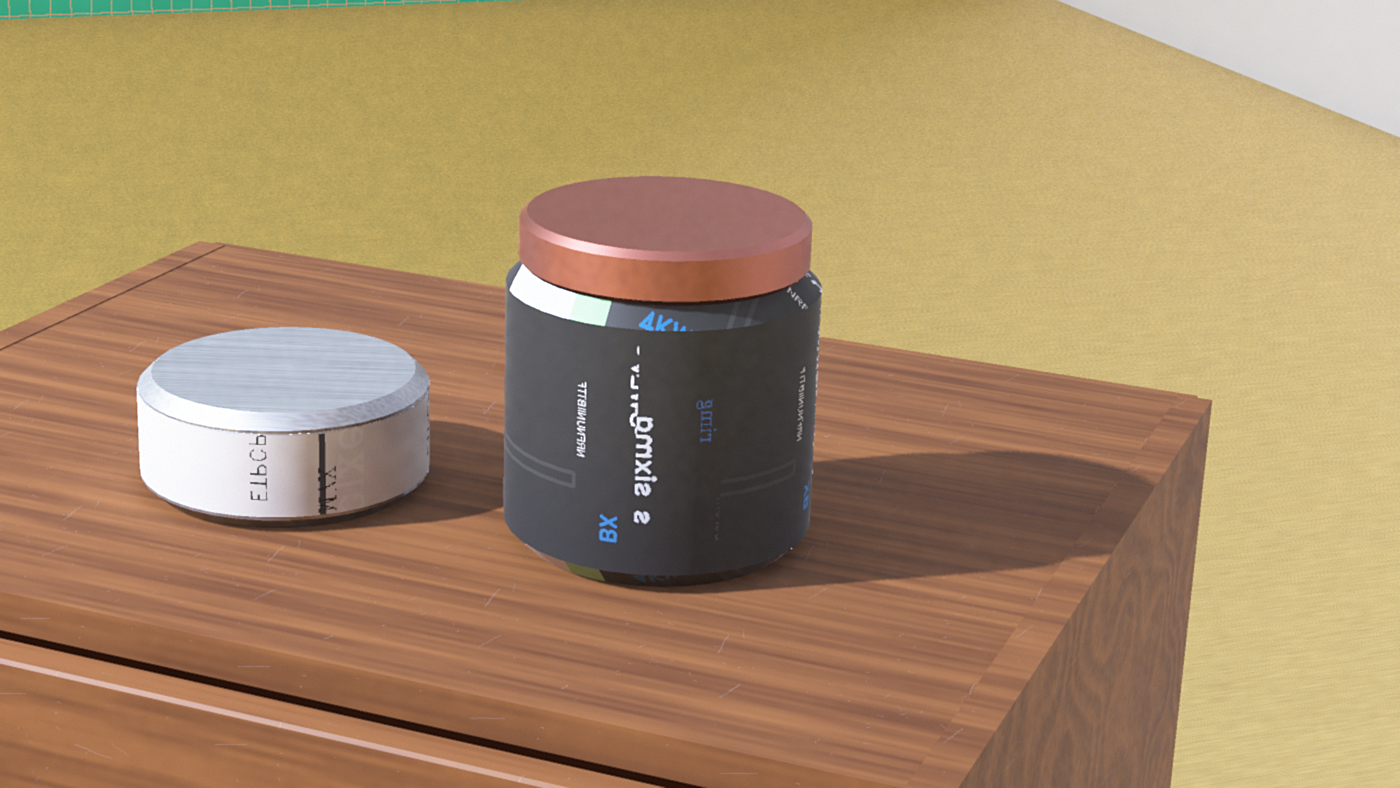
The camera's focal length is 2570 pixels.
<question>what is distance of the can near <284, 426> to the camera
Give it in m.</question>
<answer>0.719 meters</answer>
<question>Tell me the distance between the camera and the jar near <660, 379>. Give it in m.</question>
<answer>0.676 meters</answer>
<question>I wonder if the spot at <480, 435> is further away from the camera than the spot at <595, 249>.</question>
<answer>yes</answer>
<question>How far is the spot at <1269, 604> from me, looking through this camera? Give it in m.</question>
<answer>1.870 meters</answer>
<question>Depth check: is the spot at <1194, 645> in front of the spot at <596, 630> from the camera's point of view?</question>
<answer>no</answer>
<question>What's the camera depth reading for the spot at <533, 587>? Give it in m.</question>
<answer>0.700 meters</answer>
